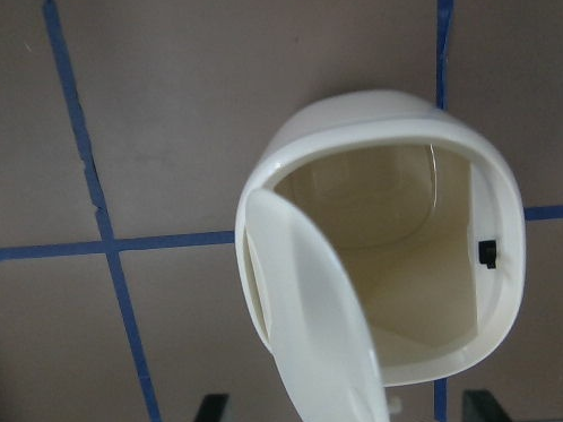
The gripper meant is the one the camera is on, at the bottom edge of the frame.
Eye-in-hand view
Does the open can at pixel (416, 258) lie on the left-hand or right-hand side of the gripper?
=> right
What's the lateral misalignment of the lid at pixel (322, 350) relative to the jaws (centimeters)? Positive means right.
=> -0.6
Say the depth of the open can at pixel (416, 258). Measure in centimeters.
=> 34.7
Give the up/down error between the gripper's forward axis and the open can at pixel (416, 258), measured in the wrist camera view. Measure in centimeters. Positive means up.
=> 1.7
